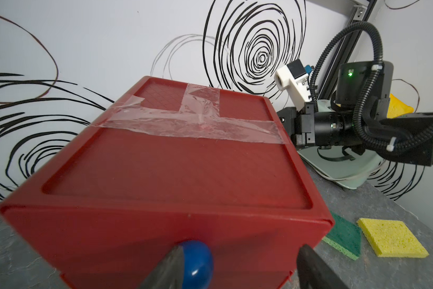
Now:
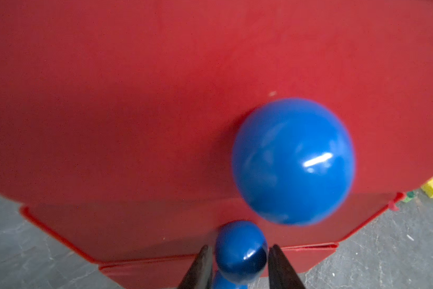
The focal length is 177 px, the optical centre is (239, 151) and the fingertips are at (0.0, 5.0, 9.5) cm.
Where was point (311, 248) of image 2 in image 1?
out of view
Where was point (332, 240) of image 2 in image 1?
out of view
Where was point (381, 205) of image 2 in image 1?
[284, 276]
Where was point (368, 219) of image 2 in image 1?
[281, 283]
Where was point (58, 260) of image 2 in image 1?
out of view
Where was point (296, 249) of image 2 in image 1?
out of view
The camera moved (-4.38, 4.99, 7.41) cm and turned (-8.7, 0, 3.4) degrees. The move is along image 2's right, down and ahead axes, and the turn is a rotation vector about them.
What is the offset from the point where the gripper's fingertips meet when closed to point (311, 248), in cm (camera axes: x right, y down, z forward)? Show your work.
Same point in image 1: out of view, so can't triangulate
Estimated depth ≈ 14.7 cm
Right of the camera ≈ 5.9 cm
Down from the camera ≈ 7.6 cm
Offset = (right, down, depth) - fingertips = (5.9, 7.6, 14.7) - (0.0, 5.0, 9.5) = (5.9, 2.6, 5.2) cm
Between the fingers? no
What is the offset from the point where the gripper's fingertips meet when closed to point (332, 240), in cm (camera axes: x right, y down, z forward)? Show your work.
Same point in image 1: out of view, so can't triangulate
Estimated depth ≈ 14.3 cm
Right of the camera ≈ 7.5 cm
Down from the camera ≈ 6.7 cm
Offset = (right, down, depth) - fingertips = (7.5, 6.7, 14.3) - (0.0, 5.0, 9.5) = (7.5, 1.7, 4.8) cm
Between the fingers? no
